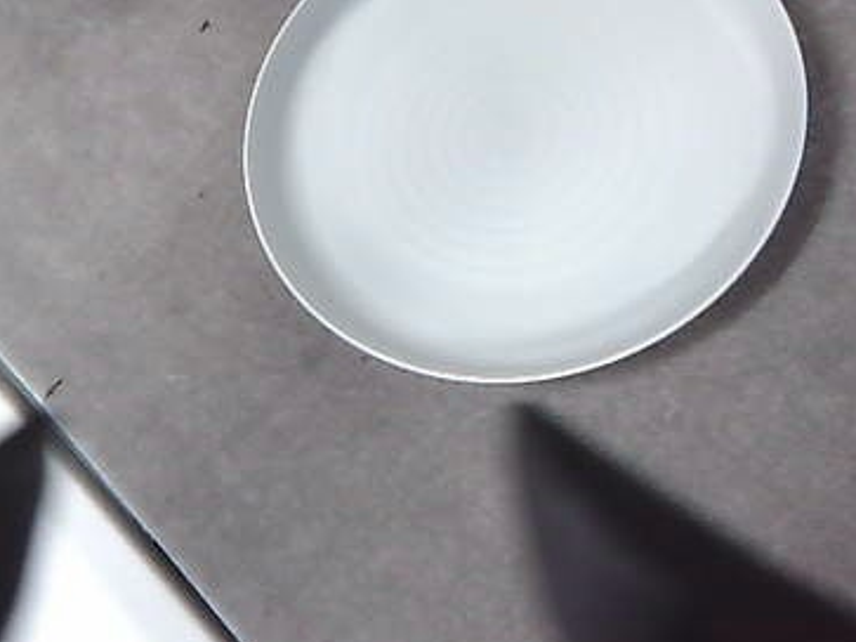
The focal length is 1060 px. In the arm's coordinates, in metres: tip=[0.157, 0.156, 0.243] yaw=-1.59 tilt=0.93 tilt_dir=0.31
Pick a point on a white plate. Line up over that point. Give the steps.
White plate: pixel (524, 138)
Going straight down, the gripper lands at: (582, 634)
Error right in the picture ≈ 0.002 m
Error up in the picture ≈ 0.157 m
Picture right, in the arm's axes = (cos(yaw), sin(yaw)) = (cos(-1.59), sin(-1.59)) = (-0.019, -1.000)
Picture up, in the arm's axes = (-sin(yaw), cos(yaw)) = (1.000, -0.019)
Move = error right × picture right + error up × picture up = 0.002 × (-0.019, -1.000) + 0.157 × (1.000, -0.019) = (0.157, -0.005) m
Target = tip + move = (0.157, 0.156) + (0.157, -0.005) = (0.314, 0.151) m
Distance to move = √(0.157² + (-0.005)²) = 0.157 m
Lined up before moving (within 0.02 m)? 0.157 ≥ 0.02, so no
